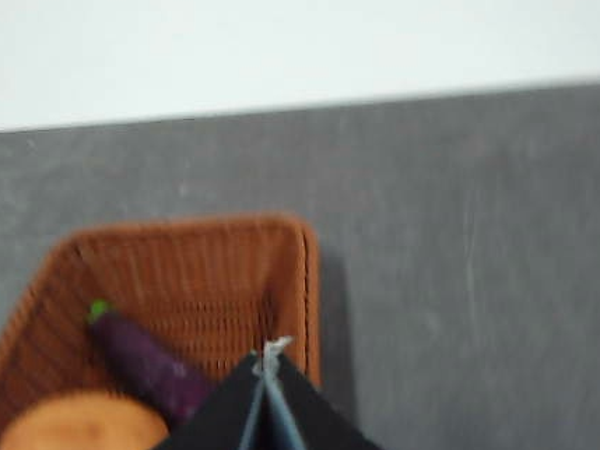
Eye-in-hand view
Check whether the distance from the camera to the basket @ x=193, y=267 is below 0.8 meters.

Yes

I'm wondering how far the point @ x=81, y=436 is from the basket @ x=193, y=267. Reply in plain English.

Measured in 3D, the distance from the basket @ x=193, y=267 to the point @ x=81, y=436 is 0.184 meters.

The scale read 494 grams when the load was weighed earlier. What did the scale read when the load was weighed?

The scale read 494 grams.

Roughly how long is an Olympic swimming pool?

50 metres

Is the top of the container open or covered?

Open

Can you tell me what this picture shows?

A brown woven basket on a grey surface holds a purple eggplant and a rounded orange-tan item, with the tip of a dark gripper in front.

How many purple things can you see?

Just one

